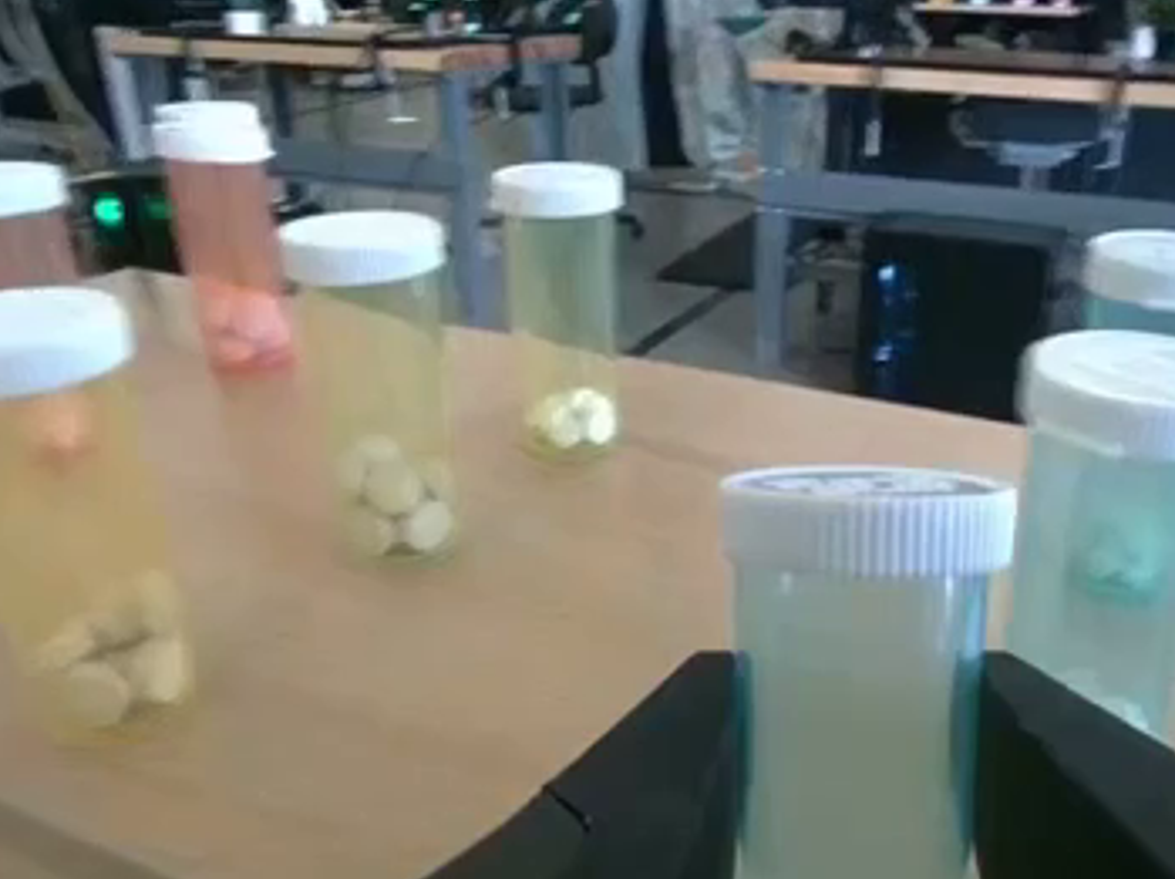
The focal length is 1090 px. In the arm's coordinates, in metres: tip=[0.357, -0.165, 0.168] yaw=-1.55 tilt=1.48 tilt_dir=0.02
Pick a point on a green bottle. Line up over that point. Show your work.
Green bottle: at (860, 779)
Spot straight below the gripper: (842, 704)
Error right in the picture ≈ 0.000 m
Error up in the picture ≈ -0.013 m
Picture right, in the arm's axes = (cos(yaw), sin(yaw)) = (cos(-1.55), sin(-1.55)) = (0.021, -1.000)
Picture up, in the arm's axes = (-sin(yaw), cos(yaw)) = (1.000, 0.021)
Move = error right × picture right + error up × picture up = 0.000 × (0.021, -1.000) + (-0.013) × (1.000, 0.021) = (-0.013, 0.000) m
Target = tip + move = (0.357, -0.165) + (-0.013, 0.000) = (0.344, -0.165) m
Length of the move = √((-0.013)² + 0.000²) = 0.013 m
Lined up before moving (within 0.02 m)? 0.013 < 0.02, so yes
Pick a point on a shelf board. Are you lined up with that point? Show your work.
Shelf board: at (476, 681)
Spot straight below the gripper: (842, 704)
Error right in the picture ≈ -0.054 m
Error up in the picture ≈ 0.054 m
Picture right, in the arm's axes = (cos(yaw), sin(yaw)) = (cos(-1.55), sin(-1.55)) = (0.021, -1.000)
Picture up, in the arm's axes = (-sin(yaw), cos(yaw)) = (1.000, 0.021)
Move = error right × picture right + error up × picture up = -0.054 × (0.021, -1.000) + 0.054 × (1.000, 0.021) = (0.053, 0.055) m
Target = tip + move = (0.357, -0.165) + (0.053, 0.055) = (0.410, -0.110) m
Length of the move = √(0.053² + 0.055²) = 0.076 m
Lined up (within 0.02 m)? 0.076 ≥ 0.02, so no
